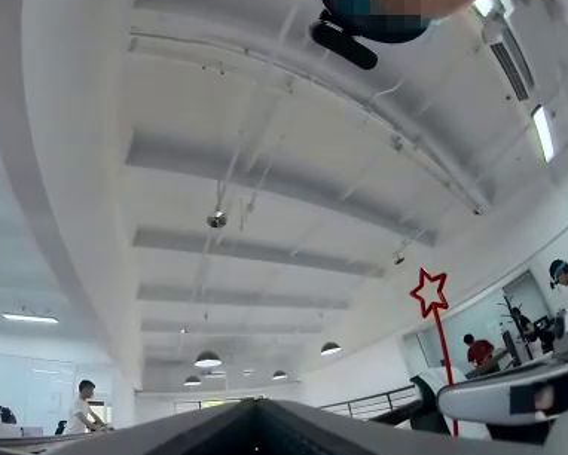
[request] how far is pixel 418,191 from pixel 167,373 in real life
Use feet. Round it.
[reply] 25 feet.
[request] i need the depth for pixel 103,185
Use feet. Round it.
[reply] 5 feet.
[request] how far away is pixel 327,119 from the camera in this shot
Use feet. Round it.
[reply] 8 feet.
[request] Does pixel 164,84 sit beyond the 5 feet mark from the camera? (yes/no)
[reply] Yes.
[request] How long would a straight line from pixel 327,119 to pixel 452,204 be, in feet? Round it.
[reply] 10 feet.
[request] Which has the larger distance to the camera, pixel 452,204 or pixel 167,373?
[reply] Pixel 167,373.
